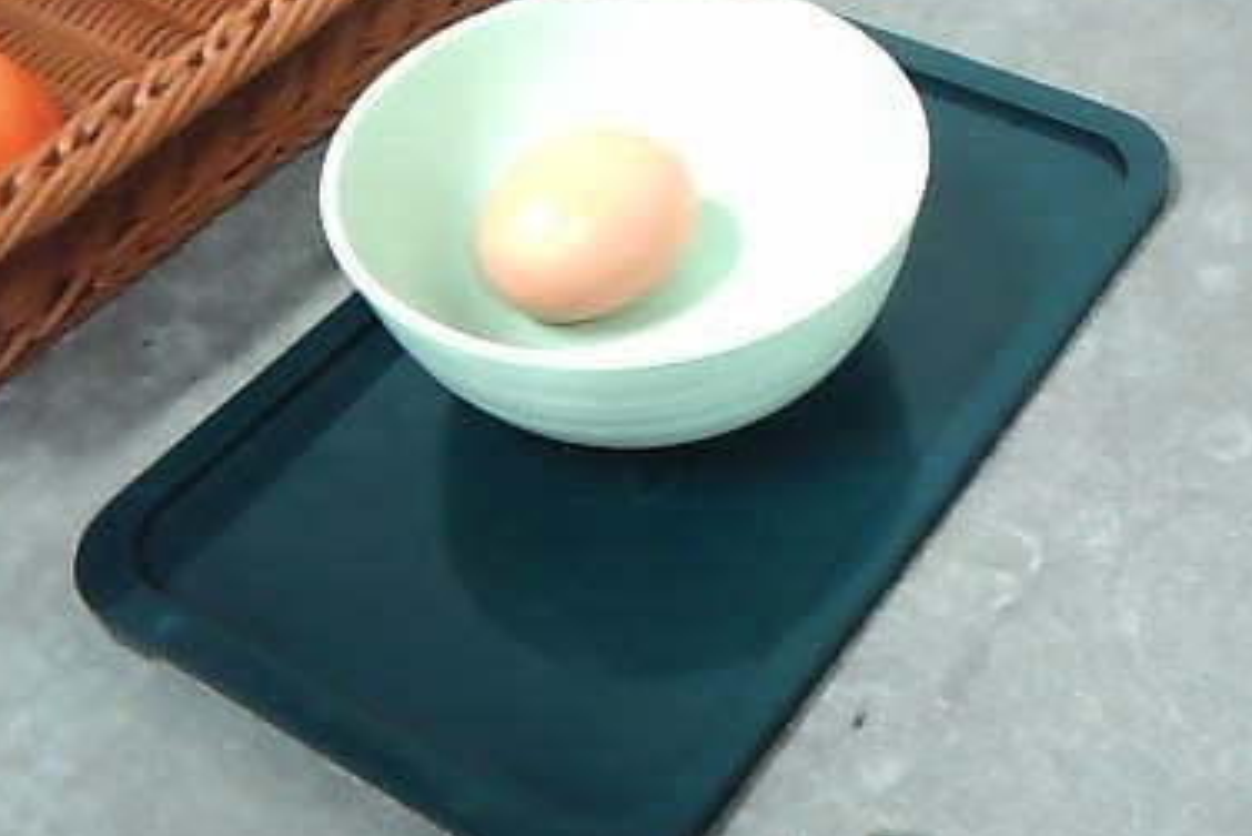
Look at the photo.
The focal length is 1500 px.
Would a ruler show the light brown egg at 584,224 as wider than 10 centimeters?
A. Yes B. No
B
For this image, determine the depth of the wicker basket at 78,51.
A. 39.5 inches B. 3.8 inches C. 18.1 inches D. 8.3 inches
C
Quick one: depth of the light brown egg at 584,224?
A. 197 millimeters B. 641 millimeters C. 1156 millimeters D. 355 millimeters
D
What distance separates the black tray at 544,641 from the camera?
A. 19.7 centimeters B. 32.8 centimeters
B
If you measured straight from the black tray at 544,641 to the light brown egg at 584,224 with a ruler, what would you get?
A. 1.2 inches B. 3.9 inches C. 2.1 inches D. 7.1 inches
B
